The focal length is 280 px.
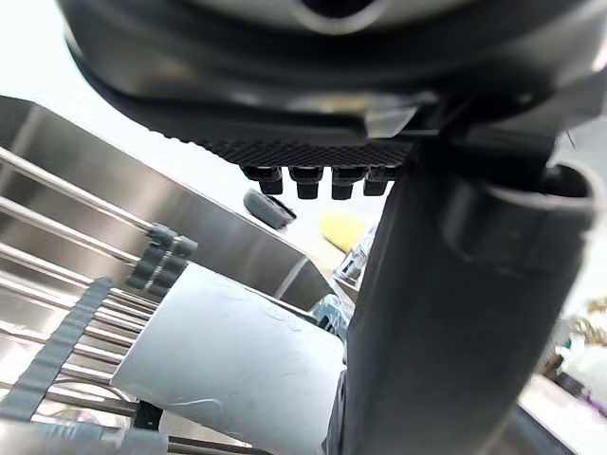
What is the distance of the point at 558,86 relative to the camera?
0.042 metres

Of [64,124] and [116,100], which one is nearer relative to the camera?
[116,100]

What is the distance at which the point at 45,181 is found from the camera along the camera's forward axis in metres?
0.191

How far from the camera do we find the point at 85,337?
0.461ft

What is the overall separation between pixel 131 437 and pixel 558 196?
0.114m

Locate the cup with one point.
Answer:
(238, 360)

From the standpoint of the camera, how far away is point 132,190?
1.106ft

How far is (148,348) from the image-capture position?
12.0cm

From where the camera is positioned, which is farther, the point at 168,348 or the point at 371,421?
the point at 168,348

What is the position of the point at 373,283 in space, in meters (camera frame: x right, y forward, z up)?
(0.013, 0.064, -0.010)

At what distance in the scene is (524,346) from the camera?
4.9cm

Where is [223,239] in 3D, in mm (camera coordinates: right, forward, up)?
(-133, 392, 4)

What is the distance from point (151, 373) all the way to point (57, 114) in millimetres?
340

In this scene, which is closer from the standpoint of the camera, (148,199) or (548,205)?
(548,205)

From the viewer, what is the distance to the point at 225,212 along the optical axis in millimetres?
389

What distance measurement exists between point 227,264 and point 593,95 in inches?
15.74

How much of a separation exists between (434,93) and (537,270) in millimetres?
32

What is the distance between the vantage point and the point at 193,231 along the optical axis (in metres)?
0.373
